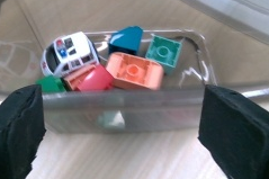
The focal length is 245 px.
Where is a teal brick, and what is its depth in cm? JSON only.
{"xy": [164, 51], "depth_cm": 27.0}
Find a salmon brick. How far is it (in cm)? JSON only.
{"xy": [134, 71], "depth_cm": 26.2}
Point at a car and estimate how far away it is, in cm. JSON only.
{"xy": [70, 54], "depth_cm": 25.2}
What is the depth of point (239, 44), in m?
0.30
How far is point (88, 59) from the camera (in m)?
0.26
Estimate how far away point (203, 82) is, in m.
0.28
